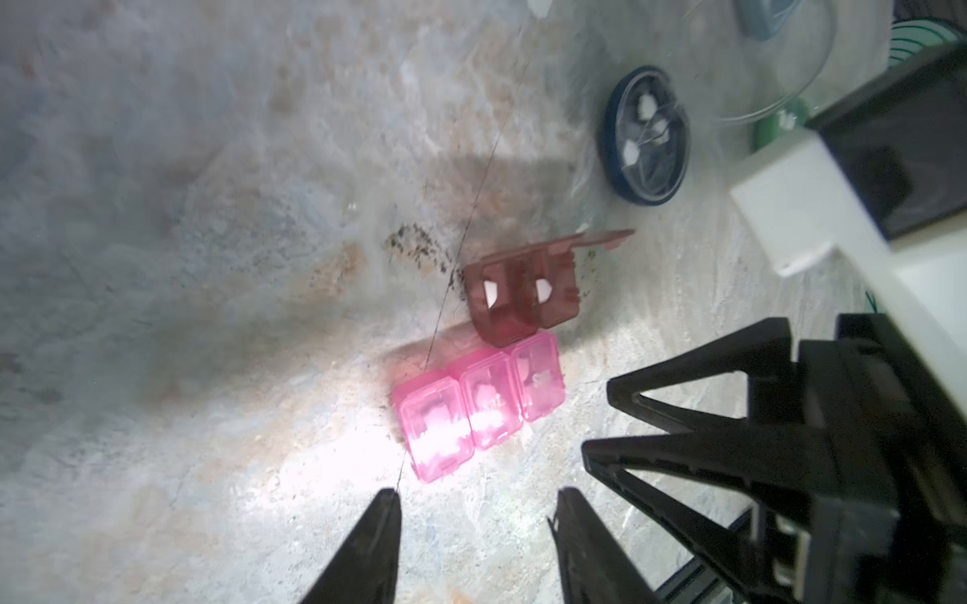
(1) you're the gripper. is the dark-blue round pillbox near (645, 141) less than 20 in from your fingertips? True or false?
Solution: true
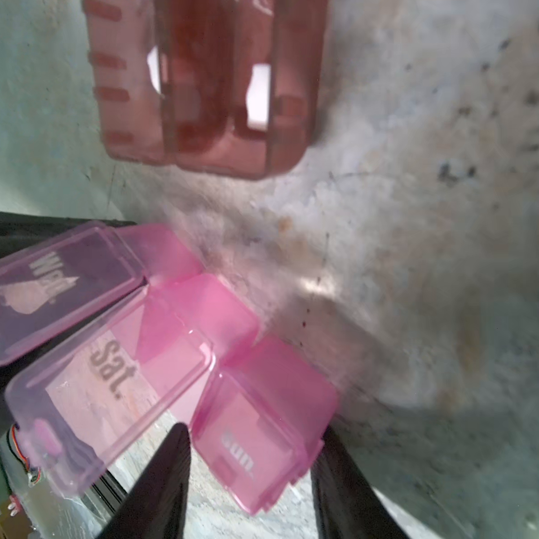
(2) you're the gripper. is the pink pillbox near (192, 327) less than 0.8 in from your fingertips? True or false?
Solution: false
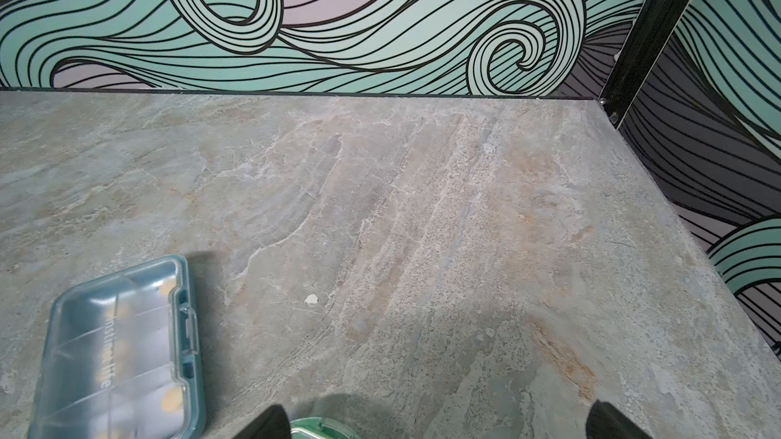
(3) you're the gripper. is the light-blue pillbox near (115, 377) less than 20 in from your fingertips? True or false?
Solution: true
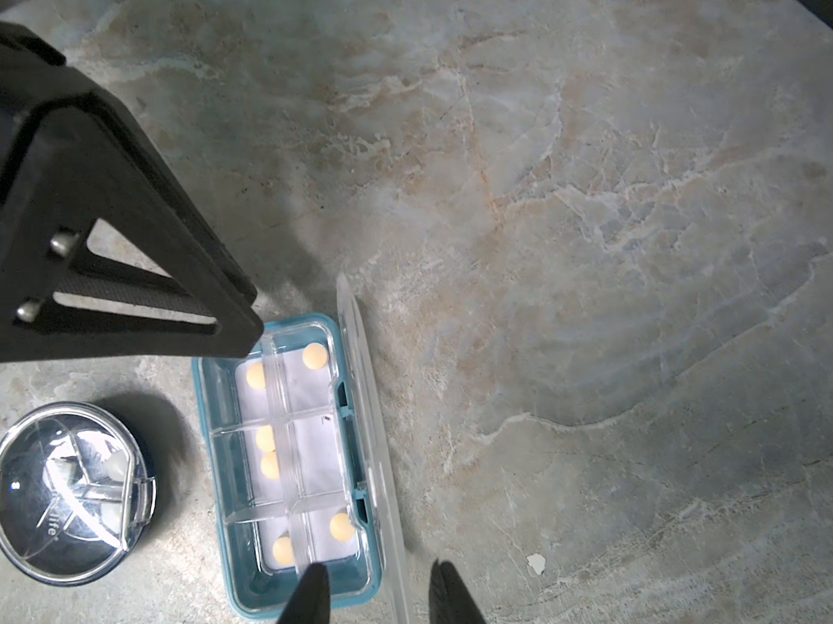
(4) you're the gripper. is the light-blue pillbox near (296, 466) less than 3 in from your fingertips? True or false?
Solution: false
